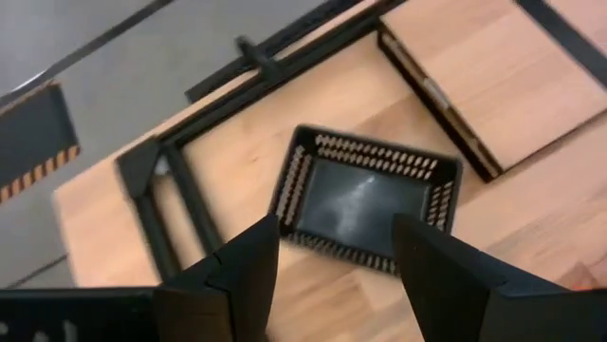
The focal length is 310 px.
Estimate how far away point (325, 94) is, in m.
0.36
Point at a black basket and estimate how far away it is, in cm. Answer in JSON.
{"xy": [355, 180], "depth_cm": 33.1}
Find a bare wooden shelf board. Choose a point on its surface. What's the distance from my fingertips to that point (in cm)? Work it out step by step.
Where the fingertips would meet: at (334, 228), depth ≈ 11.0 cm
Bare wooden shelf board: at (513, 90), depth ≈ 28.5 cm
Forward = object depth - fingertip depth = 28.5 - 11.0 = 17.5 cm
Right of the fingertips ≈ 18.4 cm
Down from the fingertips ≈ -9.7 cm
Straight-line distance = sqrt(forward^2 + right^2 + down^2) = sqrt(17.5^2 + 18.4^2 + (-9.7)^2) = 27.2 cm
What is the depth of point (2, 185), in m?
1.51
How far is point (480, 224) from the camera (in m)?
0.30
